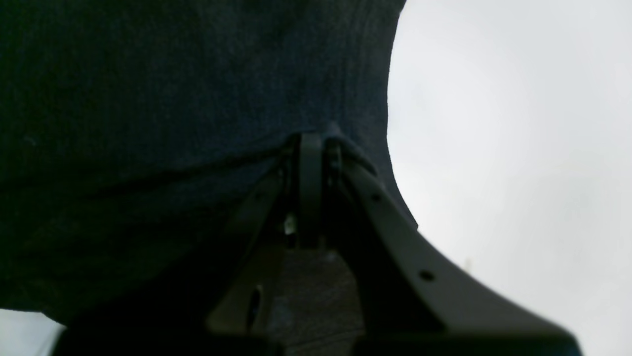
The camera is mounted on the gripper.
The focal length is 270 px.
The estimated depth of pixel (391, 249) from the camera is 6.3 cm.
In camera coordinates, pixel (419, 261) has a depth of 6.0 cm.
The distance of pixel (391, 249) from pixel (419, 261) is about 0.7 cm.
Measured from the camera, pixel (417, 248) is 6.3 cm away.
Of pixel (448, 272) and pixel (372, 208), the camera is farther from pixel (372, 208).
